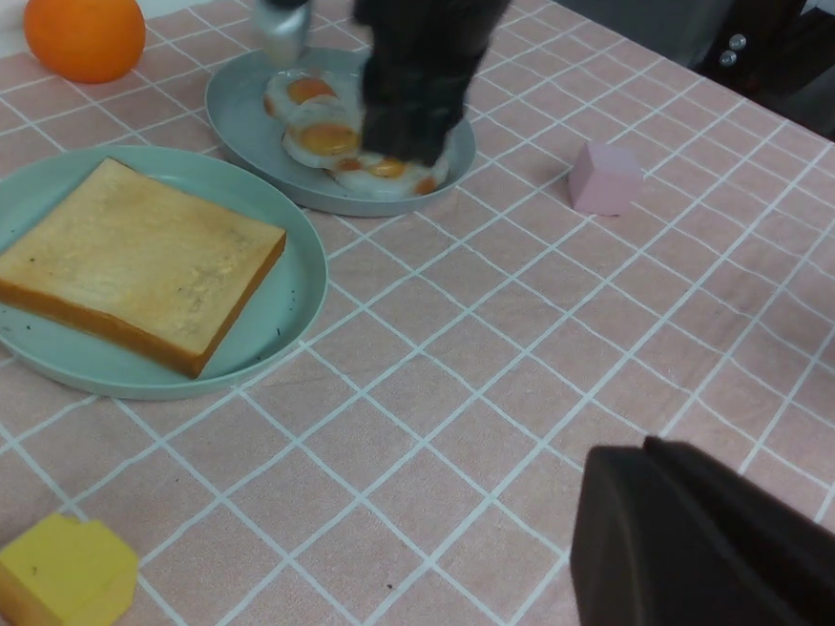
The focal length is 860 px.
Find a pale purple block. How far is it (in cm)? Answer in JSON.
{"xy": [608, 174], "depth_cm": 56.6}
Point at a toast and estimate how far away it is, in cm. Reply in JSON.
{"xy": [141, 264], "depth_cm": 43.7}
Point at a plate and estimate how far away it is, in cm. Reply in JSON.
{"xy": [73, 357], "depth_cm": 40.3}
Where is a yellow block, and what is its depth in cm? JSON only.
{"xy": [69, 565], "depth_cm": 29.8}
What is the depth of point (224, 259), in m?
0.454
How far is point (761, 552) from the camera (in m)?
0.090
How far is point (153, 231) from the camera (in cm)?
45.7
